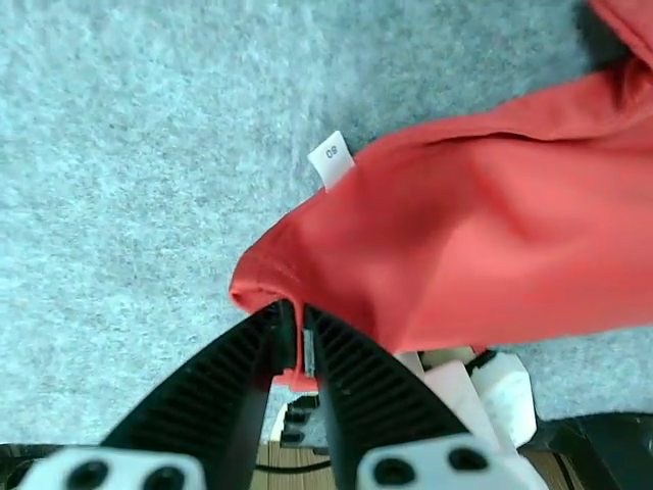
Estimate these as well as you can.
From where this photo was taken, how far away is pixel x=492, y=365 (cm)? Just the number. 23.2
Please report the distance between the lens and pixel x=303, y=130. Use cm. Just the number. 16.6
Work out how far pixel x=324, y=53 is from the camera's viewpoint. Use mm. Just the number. 153
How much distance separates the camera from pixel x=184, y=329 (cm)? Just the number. 21.0
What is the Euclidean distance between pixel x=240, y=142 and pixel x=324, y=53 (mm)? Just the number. 42
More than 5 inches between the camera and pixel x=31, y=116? Yes.
